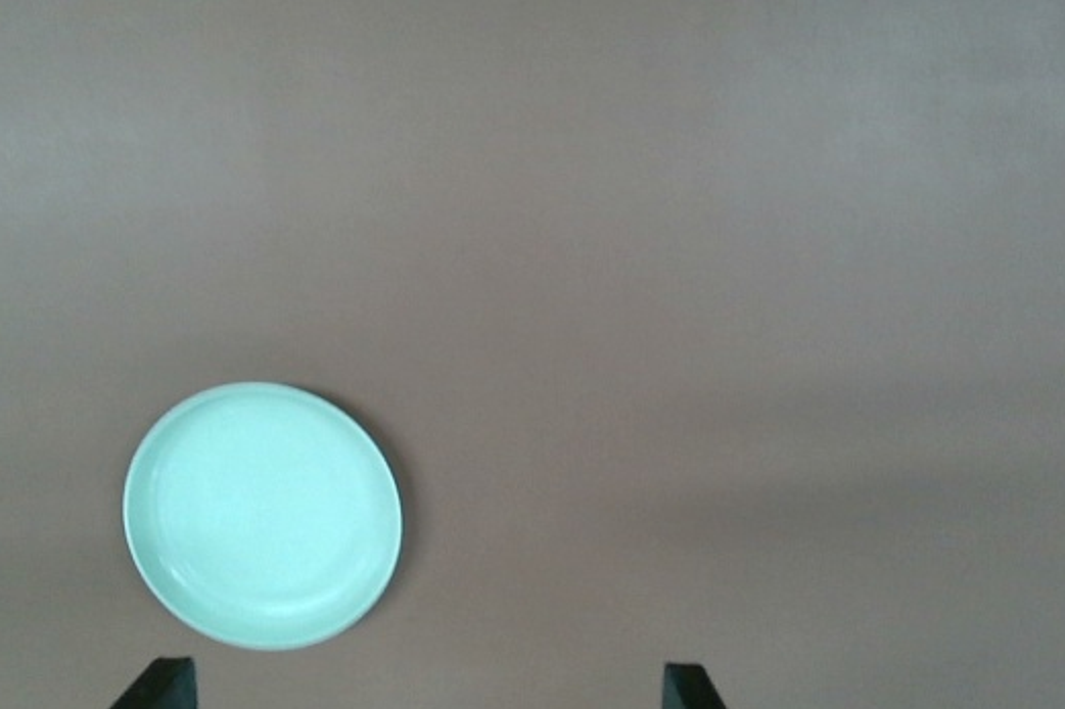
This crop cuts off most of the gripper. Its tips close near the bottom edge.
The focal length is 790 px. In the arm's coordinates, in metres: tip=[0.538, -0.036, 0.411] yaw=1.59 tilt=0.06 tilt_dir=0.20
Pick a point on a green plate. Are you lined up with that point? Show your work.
Green plate: at (262, 515)
Going straight down, the gripper lands at: (462, 377)
Error right in the image ~ -0.149 m
Error up in the image ~ -0.101 m
Image right, in the arm's axes = (cos(yaw), sin(yaw)) = (cos(1.59), sin(1.59)) = (-0.019, 1.000)
Image up, in the arm's axes = (-sin(yaw), cos(yaw)) = (-1.000, -0.019)
Move = error right * image right + error up * image up = -0.149 * (-0.019, 1.000) + (-0.101) * (-1.000, -0.019) = (0.104, -0.147) m
Target = tip + move = (0.538, -0.036) + (0.104, -0.147) = (0.642, -0.183) m
Distance to move = sqrt(0.104**2 + (-0.147)**2) = 0.180 m
Lined up (within 0.02 m)? 0.180 >= 0.02, so no
